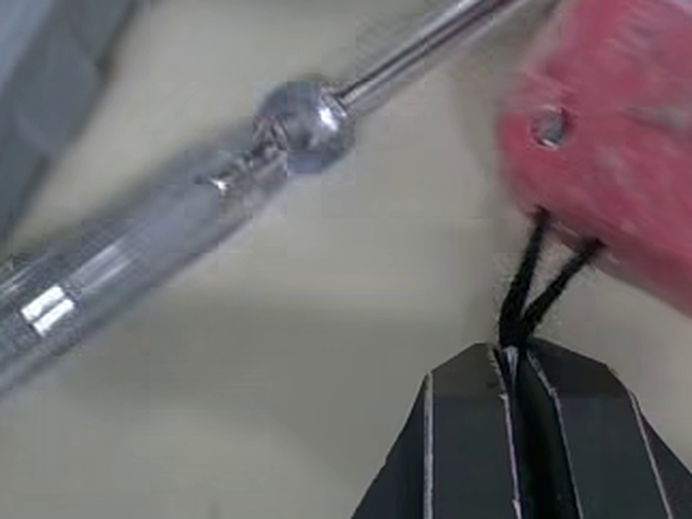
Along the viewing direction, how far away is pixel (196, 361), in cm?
Approximately 10 centimetres.
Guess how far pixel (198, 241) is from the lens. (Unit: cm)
Approximately 11 centimetres.
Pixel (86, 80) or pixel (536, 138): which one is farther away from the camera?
Pixel (86, 80).
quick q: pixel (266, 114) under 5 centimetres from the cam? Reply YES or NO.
NO.
